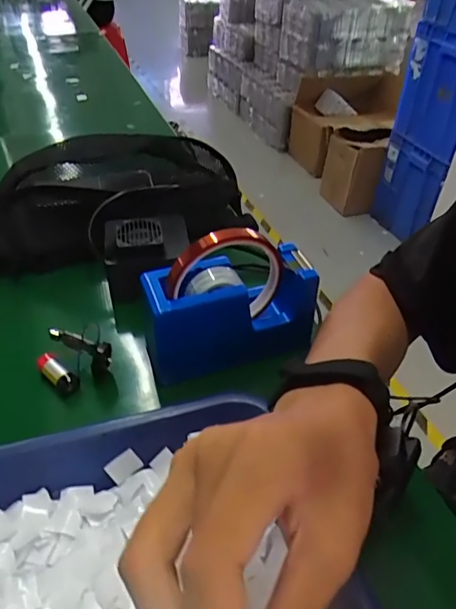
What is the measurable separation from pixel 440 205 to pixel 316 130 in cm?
106.0

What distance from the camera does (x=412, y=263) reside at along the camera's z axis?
36.2 centimetres

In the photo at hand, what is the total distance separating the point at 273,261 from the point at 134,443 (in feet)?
0.52

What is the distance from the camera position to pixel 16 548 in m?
0.27

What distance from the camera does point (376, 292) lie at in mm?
381

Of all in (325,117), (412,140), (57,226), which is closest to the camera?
(57,226)

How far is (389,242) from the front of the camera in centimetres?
208.2

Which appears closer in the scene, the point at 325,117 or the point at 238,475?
the point at 238,475

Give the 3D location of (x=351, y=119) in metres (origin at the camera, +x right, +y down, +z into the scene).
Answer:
(0.631, -0.941, 2.479)

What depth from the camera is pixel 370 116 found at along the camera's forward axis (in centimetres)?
248.0

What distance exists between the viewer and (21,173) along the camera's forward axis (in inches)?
19.79

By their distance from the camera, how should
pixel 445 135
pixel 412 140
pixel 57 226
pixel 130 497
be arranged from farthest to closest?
pixel 412 140, pixel 445 135, pixel 57 226, pixel 130 497

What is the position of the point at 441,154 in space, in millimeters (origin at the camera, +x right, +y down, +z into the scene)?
(738, -517, 1680)

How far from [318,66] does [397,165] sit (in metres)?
0.94

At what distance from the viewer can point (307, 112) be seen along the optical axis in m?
2.45

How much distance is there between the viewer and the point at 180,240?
44.6 cm

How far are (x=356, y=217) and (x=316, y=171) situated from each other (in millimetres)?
391

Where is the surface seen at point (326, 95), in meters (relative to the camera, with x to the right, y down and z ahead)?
(0.510, -1.089, 2.530)

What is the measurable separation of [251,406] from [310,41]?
105.64 inches

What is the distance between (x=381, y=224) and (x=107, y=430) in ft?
6.55

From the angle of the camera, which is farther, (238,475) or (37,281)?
(37,281)

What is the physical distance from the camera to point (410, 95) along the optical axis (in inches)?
69.56

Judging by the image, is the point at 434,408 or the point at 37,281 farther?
the point at 434,408
